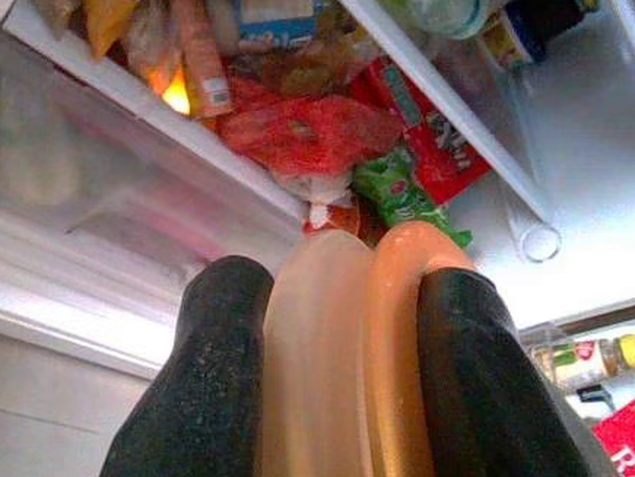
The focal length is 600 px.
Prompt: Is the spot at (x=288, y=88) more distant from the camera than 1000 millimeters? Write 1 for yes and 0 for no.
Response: 0

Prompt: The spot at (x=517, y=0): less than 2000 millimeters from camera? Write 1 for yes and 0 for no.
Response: 1

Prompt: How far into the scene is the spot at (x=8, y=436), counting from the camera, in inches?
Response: 27.9 inches.

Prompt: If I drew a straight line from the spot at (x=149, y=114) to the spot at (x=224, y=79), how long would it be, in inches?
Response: 3.5 inches.

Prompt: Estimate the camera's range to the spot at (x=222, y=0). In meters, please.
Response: 0.602 meters.

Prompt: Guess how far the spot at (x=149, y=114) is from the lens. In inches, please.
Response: 25.2 inches.

